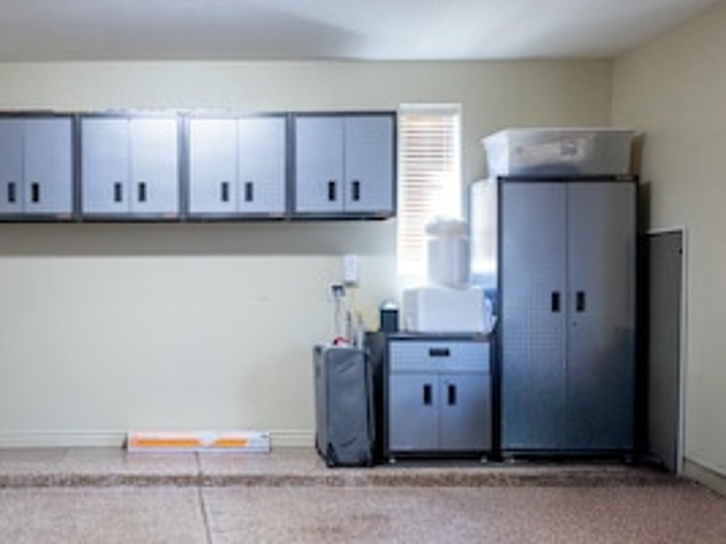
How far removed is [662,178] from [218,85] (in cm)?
296

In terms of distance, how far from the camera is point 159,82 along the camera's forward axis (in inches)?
208

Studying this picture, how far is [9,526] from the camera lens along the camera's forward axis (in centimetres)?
356

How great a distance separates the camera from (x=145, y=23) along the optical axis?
179 inches

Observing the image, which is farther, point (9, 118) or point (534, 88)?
point (534, 88)

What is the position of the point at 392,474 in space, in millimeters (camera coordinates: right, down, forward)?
(136, 1255, 4869)

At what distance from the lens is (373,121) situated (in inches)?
211

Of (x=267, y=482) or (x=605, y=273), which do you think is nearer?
(x=267, y=482)

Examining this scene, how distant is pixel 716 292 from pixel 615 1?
1.76 meters

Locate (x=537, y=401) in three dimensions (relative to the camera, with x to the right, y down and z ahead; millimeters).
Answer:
(1029, 837, 5321)

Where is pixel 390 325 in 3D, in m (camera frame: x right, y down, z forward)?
(0.12, 0.36, 5.34)

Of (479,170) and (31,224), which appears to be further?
(479,170)

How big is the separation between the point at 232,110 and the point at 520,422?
281 centimetres

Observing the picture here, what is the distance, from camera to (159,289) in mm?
5282

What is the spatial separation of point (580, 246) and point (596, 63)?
1.54 metres

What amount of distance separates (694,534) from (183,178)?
11.4 feet

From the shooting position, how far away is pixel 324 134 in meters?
5.25

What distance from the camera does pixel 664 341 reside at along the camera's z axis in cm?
548

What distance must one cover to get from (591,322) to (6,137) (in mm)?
3994

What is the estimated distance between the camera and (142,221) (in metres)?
5.14

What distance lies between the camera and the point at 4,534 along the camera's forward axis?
344 centimetres
